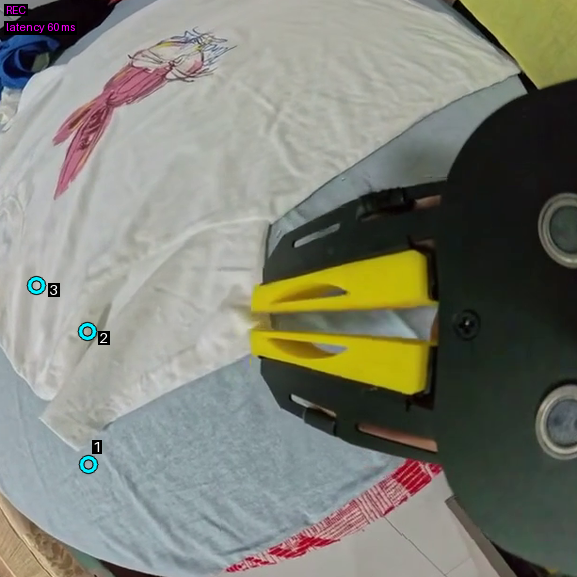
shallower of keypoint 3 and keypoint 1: keypoint 1
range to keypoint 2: 22.2 cm
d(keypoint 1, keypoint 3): 24.2 cm
